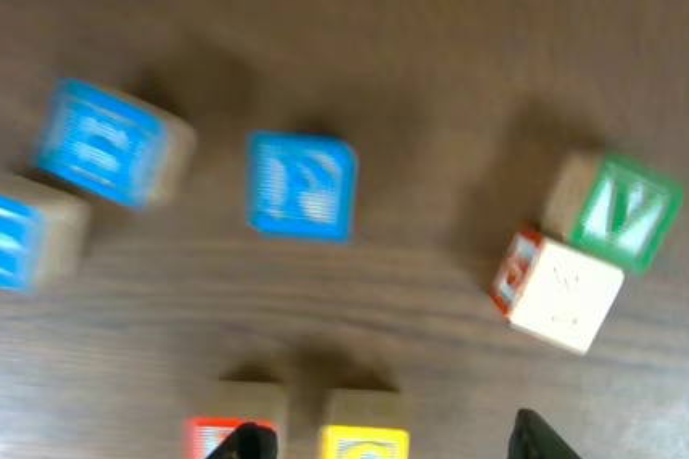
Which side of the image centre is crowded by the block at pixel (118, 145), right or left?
left
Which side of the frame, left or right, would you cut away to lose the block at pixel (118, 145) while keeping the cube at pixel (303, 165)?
left
